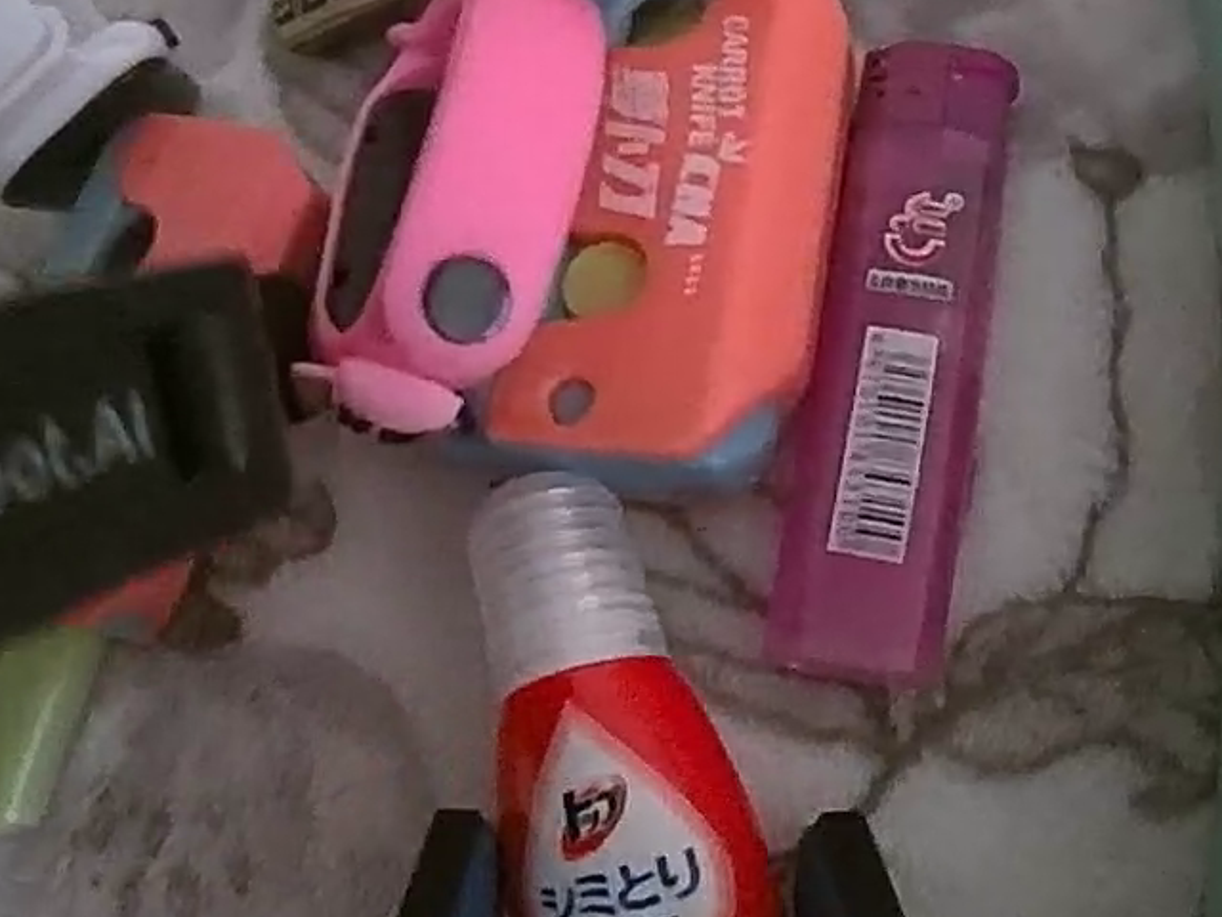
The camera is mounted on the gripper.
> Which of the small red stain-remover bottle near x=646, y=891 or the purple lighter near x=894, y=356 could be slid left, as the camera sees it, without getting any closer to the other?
the small red stain-remover bottle
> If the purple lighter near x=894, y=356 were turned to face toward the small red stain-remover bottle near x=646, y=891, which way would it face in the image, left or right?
left
